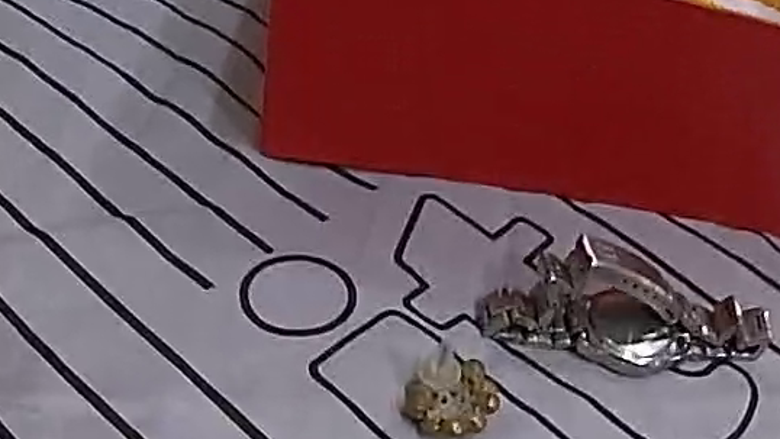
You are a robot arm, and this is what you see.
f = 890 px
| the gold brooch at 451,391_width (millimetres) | 19 |
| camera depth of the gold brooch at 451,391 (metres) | 0.182 |
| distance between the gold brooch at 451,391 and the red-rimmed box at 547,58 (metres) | 0.083 |
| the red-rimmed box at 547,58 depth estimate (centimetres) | 20.0 |
